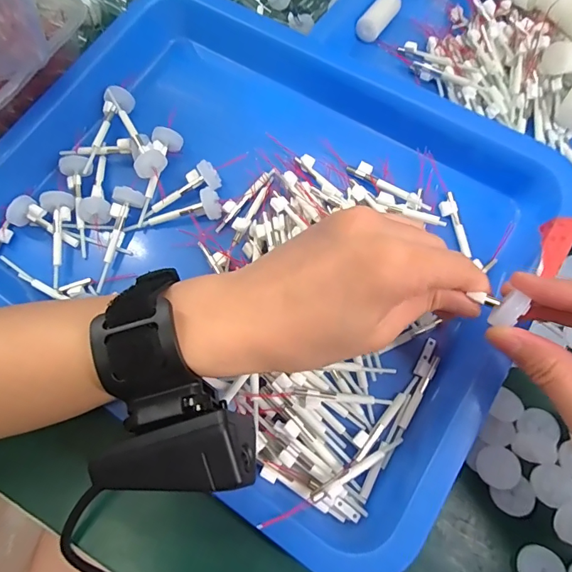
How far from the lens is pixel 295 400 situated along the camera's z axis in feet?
0.778

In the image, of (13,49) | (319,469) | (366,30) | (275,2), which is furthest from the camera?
(275,2)

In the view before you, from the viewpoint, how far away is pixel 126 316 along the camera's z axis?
0.568 feet

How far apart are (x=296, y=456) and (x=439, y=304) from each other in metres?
0.111

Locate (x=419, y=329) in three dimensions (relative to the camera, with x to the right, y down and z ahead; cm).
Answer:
(7.9, 2.5, 25.5)

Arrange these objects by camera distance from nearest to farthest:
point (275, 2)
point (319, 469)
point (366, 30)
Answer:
point (319, 469) < point (366, 30) < point (275, 2)

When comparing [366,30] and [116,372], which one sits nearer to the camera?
[116,372]

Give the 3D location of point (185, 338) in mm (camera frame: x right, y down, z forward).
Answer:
(-43, 22, 178)

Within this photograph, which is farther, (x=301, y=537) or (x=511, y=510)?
(x=511, y=510)

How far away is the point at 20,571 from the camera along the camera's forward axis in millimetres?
395

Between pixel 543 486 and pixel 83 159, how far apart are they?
13.42 inches

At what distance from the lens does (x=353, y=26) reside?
12.63 inches

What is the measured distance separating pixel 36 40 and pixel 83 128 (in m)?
0.059

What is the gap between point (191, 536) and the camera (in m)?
0.233

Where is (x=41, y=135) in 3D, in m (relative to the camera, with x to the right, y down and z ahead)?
(-0.167, -0.103, 0.273)

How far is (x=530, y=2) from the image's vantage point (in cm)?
32.4

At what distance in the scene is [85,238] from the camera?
27.7 cm

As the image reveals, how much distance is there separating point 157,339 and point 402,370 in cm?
14.6

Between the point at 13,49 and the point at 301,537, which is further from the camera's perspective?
the point at 13,49

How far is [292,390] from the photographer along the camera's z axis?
0.238 meters

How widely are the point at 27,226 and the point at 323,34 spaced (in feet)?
0.830

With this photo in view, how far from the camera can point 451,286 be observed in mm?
183

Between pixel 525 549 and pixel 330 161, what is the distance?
244mm
